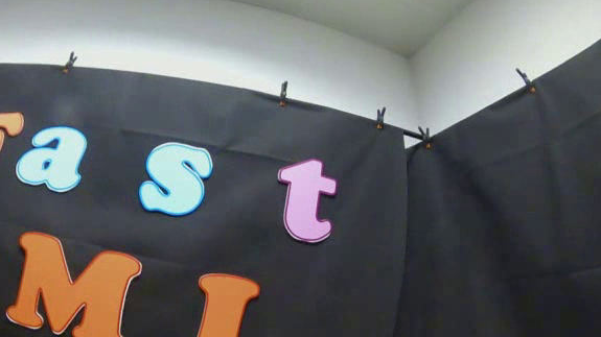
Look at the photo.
- What's the camera depth reading for the surface at (270, 255)? In m, please. Answer in JSON.
- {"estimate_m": 0.88}
- Find the depth of the surface at (339, 220). In m, please. Answer in JSON.
- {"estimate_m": 0.98}
- What is the direct line distance between the surface at (245, 13) and the surface at (339, 220)? In m, please. Answer in JSON.
- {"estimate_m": 1.99}
- dist the surface at (28, 312) to the surface at (270, 255)? In m, please. Answer in JSON.
- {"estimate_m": 0.70}
- Need depth of the surface at (176, 269) from the camera. In m, please. Answer in JSON.
- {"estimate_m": 0.78}
- In this image, which is closer: the surface at (270, 51) or the surface at (167, 162)? Answer in JSON.
- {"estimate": "surface at (167, 162)"}
